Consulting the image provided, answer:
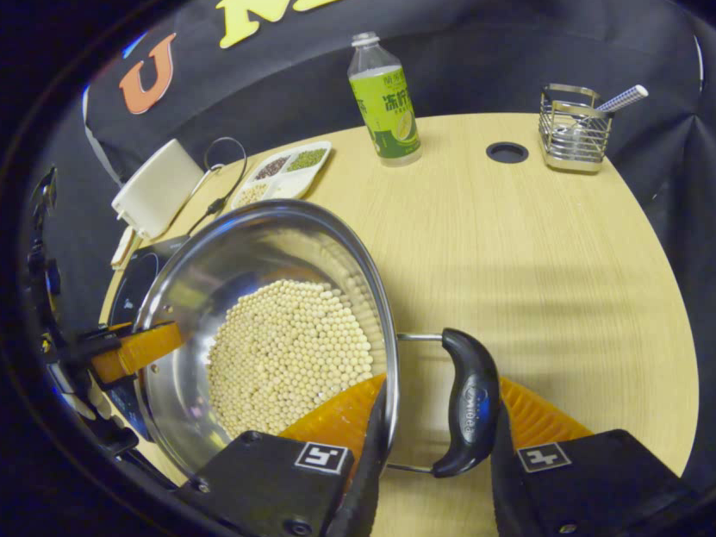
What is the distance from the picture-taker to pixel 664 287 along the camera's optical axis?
123 millimetres

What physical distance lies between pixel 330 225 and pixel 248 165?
50.2 centimetres

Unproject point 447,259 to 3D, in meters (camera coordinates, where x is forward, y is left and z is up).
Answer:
(0.231, -0.078, 0.009)

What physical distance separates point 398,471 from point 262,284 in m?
0.21

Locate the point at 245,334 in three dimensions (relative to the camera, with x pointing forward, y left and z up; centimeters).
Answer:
(24.2, 11.0, -6.8)

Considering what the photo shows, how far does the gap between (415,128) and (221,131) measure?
23.19 inches

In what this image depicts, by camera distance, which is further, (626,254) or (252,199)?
(252,199)

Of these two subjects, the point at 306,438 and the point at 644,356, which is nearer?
the point at 306,438

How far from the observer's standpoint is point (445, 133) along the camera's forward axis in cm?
36.6

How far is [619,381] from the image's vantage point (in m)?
0.11

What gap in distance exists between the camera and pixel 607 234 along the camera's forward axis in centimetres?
17.7

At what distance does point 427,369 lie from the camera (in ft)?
0.60

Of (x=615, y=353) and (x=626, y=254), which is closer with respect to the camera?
(x=615, y=353)

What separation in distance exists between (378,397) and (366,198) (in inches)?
10.62

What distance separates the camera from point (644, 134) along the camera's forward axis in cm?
29.7

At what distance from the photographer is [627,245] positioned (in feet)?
0.53

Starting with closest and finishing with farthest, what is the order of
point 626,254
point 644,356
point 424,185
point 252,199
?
point 644,356 < point 626,254 < point 424,185 < point 252,199

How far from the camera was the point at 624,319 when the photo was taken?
0.439 ft

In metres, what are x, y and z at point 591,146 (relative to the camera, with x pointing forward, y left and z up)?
(0.199, -0.250, 0.164)

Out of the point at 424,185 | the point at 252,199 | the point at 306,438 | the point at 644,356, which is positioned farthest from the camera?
the point at 252,199

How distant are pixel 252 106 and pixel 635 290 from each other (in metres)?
0.80

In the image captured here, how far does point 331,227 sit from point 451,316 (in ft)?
0.38

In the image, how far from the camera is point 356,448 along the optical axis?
0.07m
